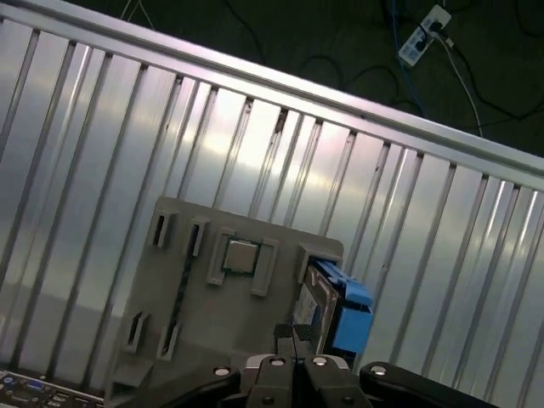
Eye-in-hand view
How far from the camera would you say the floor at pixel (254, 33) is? Roughly 47.4 inches.
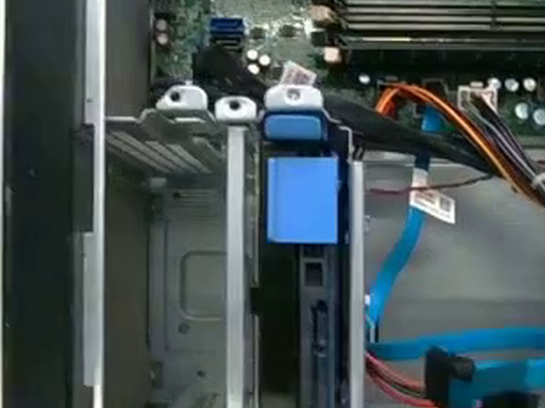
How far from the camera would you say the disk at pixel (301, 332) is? Roughly 8.6 inches.
